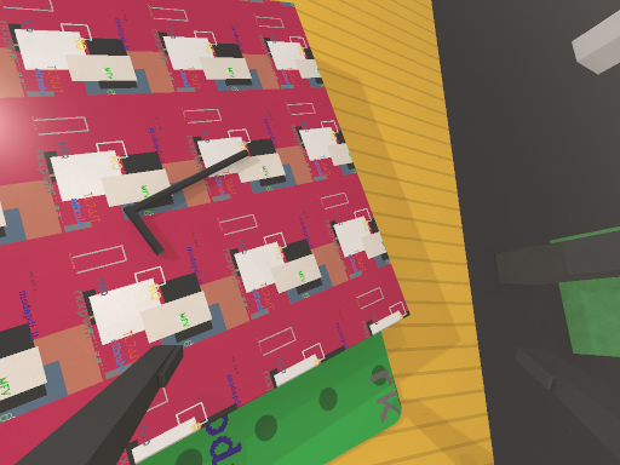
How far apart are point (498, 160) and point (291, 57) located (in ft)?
5.305

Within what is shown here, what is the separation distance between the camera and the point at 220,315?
140 millimetres

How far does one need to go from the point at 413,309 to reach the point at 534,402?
1.403 meters

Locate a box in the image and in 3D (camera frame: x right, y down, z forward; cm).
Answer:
(229, 239), at (-3.7, 0.3, 14.9)

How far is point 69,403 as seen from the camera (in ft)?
0.364

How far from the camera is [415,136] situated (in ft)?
0.894

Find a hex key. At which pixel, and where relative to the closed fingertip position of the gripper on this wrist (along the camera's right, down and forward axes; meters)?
(170, 191), offset (-0.074, -0.056, 0.037)

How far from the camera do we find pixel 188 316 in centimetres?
13.4

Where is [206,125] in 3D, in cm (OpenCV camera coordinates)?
(-5.1, -5.3, 15.8)

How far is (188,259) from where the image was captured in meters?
0.139

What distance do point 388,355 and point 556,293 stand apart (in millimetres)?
1659

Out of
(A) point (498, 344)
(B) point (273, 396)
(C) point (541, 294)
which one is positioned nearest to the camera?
(B) point (273, 396)

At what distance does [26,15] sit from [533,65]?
8.124 feet

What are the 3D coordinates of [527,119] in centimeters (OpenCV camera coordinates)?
(117.3, -61.1, 173.2)

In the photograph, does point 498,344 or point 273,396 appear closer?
point 273,396

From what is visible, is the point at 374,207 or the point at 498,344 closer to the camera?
the point at 374,207

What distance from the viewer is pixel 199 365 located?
131 mm

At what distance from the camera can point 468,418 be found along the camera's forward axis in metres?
0.224

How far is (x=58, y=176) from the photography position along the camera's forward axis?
126mm
